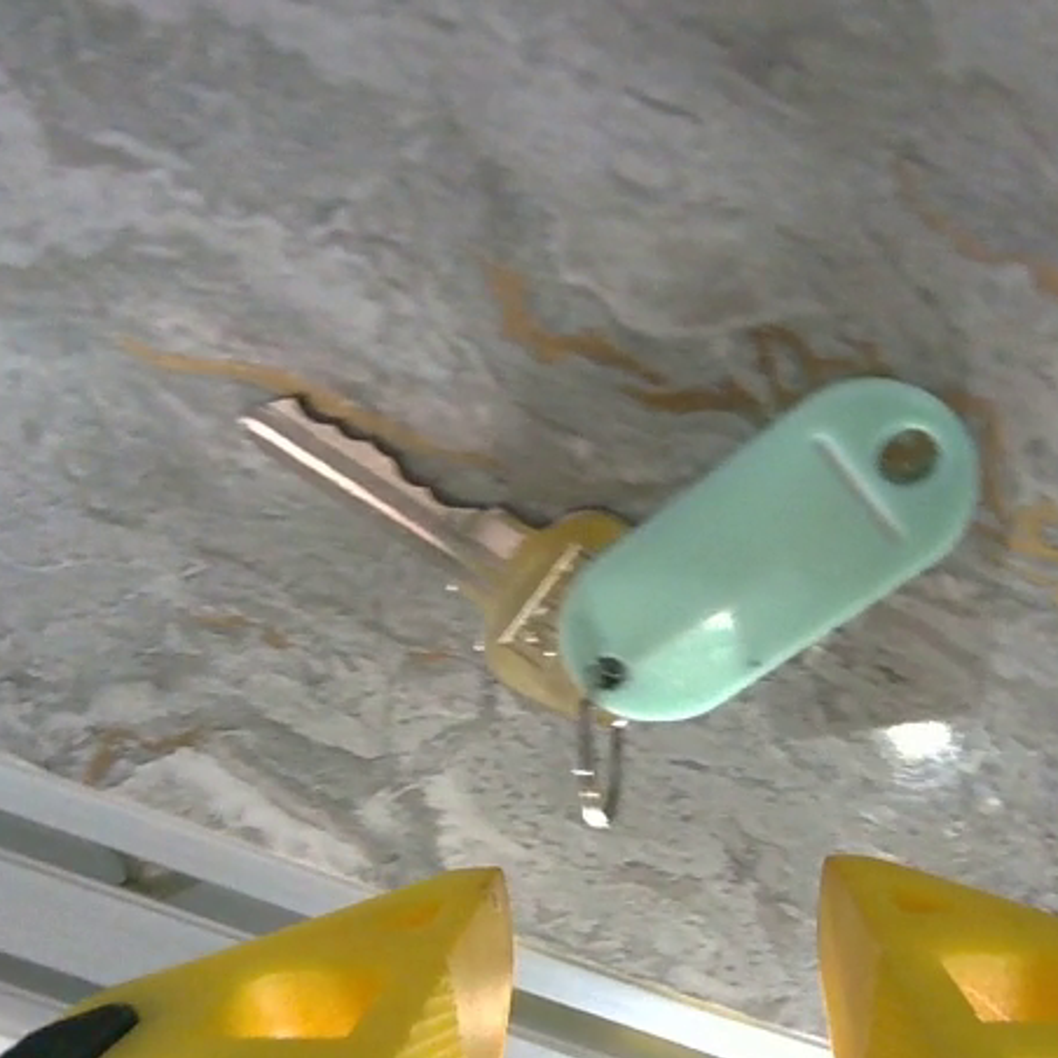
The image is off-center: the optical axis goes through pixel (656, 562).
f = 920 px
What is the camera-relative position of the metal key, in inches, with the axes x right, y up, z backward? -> (-0.6, 0.0, -4.0)
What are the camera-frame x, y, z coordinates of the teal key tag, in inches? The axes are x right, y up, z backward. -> (0.8, 0.3, -3.7)
